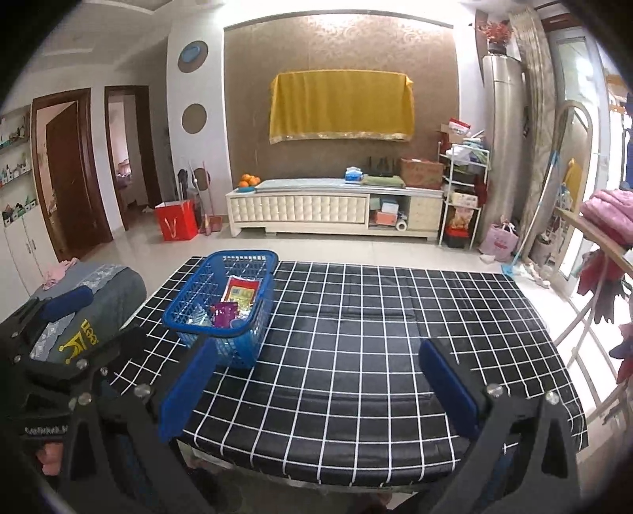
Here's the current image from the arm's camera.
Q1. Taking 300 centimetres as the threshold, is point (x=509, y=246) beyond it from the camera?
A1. No.

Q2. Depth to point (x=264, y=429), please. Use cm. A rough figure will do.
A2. 32 centimetres.

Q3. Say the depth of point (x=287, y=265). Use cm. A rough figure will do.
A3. 75 centimetres.

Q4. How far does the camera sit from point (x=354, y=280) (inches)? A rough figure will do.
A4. 27 inches.

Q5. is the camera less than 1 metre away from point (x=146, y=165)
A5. No.

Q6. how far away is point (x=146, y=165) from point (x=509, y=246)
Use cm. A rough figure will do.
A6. 463 centimetres.

